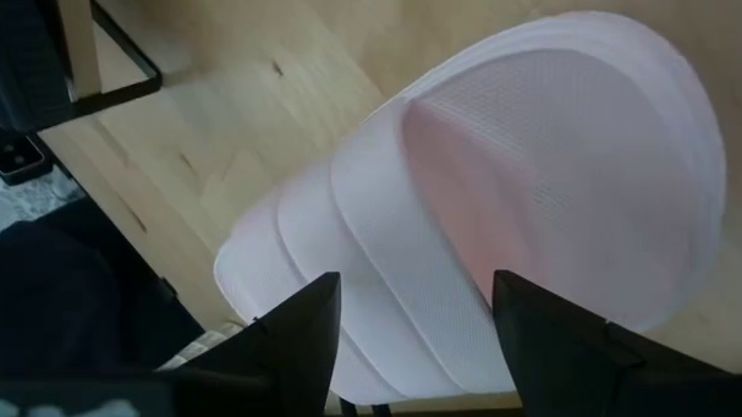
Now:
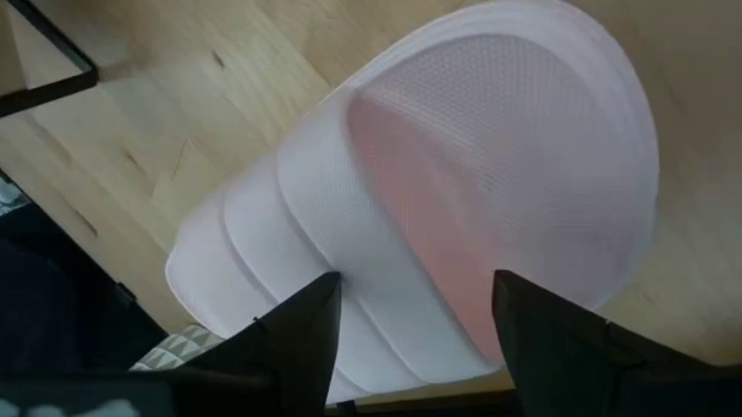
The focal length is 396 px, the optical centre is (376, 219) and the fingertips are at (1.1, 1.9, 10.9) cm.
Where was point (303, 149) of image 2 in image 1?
[362, 155]
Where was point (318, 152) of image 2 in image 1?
[372, 157]
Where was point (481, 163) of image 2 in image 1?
[534, 173]
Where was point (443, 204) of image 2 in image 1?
[495, 213]
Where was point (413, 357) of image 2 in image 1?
[452, 362]
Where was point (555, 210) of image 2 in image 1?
[610, 223]
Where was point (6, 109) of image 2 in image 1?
[82, 111]
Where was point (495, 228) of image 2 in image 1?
[546, 238]
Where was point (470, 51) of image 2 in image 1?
[528, 66]
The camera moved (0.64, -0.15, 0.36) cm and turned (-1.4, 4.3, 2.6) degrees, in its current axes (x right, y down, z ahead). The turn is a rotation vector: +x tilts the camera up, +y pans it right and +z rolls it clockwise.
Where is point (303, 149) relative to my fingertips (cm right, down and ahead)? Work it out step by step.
In image 1: (362, 155)
Lens distortion: small
With the camera's turn undone = (362, 155) rotated by (1.4, -4.3, -2.6) degrees = (329, 146)
Disparity in x = 329 - 303 = 26 px
Pixels from centre = 329 - 376 = -47 px
Depth = (focal length × move right - pixels from centre × move ahead) / disparity = (396 × 0.64 - (-47) × 0.36) / 26 = (253.44 - (-16.92)) / 26 = 270.36 / 26 = 10.4 cm
Right of the camera = (x - centre x) × depth / focal length = (303 - 376) × 10.4 / 396 = -1.9 cm
Down from the camera = (y - centre y) × depth / focal length = (149 - 219) × 10.4 / 396 = -1.8 cm
From the fingertips = (right, down, depth) - fingertips = (-1.9, -1.8, 10.4) - (1.1, 1.9, 10.9) = (-3.0, -3.7, -0.5) cm
Between the fingers? no
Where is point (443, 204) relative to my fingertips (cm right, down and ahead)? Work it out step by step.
In image 1: (495, 213)
Lens distortion: small
With the camera's turn undone = (495, 213) rotated by (1.4, -4.3, -2.6) degrees = (463, 199)
Disparity in x = 463 - 443 = 20 px
Pixels from centre = 463 - 376 = 87 px
Depth = (focal length × move right - pixels from centre × move ahead) / disparity = (396 × 0.64 - 87 × 0.36) / 20 = (253.44 - 31.32) / 20 = 222.12 / 20 = 11.1 cm
Right of the camera = (x - centre x) × depth / focal length = (443 - 376) × 11.1 / 396 = 1.9 cm
Down from the camera = (y - centre y) × depth / focal length = (204 - 219) × 11.1 / 396 = -0.4 cm
From the fingertips = (right, down, depth) - fingertips = (1.9, -0.4, 11.1) - (1.1, 1.9, 10.9) = (0.8, -2.3, 0.2) cm
Between the fingers? no
